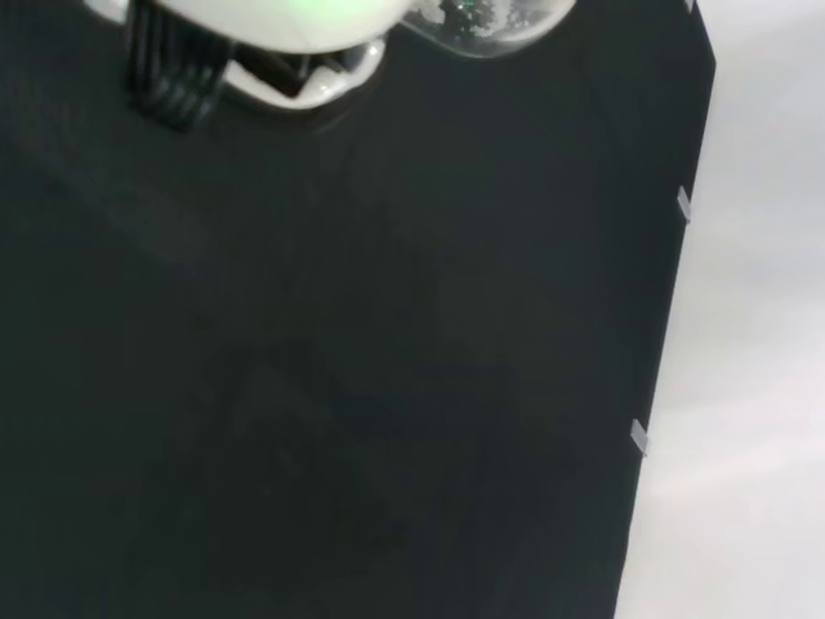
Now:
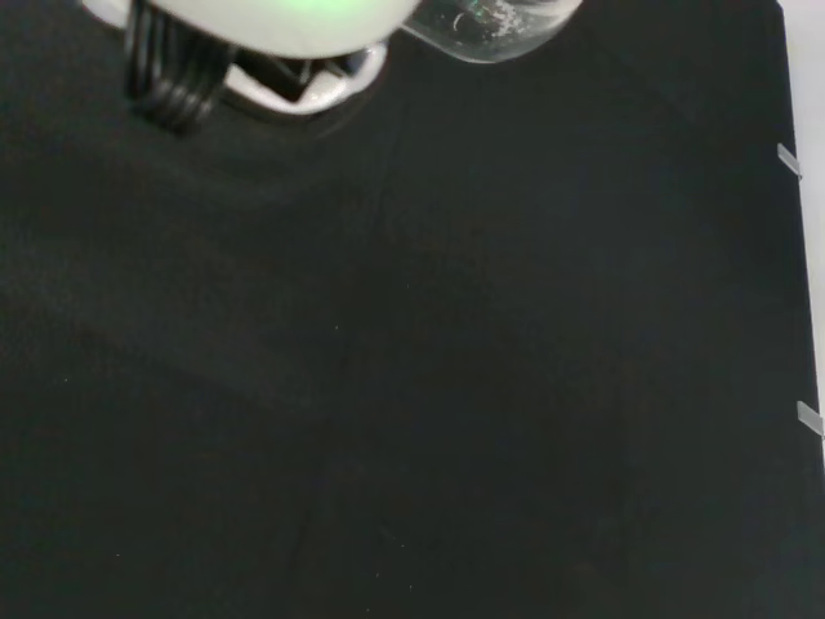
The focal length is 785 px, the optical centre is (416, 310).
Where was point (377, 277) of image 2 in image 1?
[332, 209]
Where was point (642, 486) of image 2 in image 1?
[500, 465]
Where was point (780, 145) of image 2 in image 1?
[681, 187]
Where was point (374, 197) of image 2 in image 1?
[349, 129]
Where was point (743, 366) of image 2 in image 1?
[601, 378]
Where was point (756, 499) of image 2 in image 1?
[581, 497]
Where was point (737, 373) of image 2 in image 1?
[596, 383]
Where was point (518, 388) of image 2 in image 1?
[425, 351]
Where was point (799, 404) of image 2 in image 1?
[634, 421]
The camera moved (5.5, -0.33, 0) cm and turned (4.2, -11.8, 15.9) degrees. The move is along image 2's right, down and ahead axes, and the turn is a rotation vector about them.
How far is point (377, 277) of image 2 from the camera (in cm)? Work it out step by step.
Same point in image 1: (332, 209)
Lens distortion: small
With the camera's turn undone = (332, 209) rotated by (-4.2, 11.8, -15.9) degrees = (476, 271)
Parallax in x = 476 − 377 = 99 px
Pixels from centre = 476 − 416 = 60 px
Depth = (focal length × move right − pixels from centre × move ahead) ÷ parallax = (785 × 5.5 − 60 × 0) ÷ 99 = (4317.5 − 0) ÷ 99 = 4317.5 ÷ 99 = 43.6 cm
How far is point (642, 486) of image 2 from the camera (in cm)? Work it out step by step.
Same point in image 1: (500, 465)
Lens distortion: small
With the camera's turn undone = (500, 465) rotated by (-4.2, 11.8, -15.9) degrees = (722, 480)
Parallax in x = 722 − 642 = 80 px
Pixels from centre = 722 − 416 = 306 px
Depth = (focal length × move right − pixels from centre × move ahead) ÷ parallax = (785 × 5.5 − 306 × 0) ÷ 80 = (4317.5 − 0) ÷ 80 = 4317.5 ÷ 80 = 54.0 cm
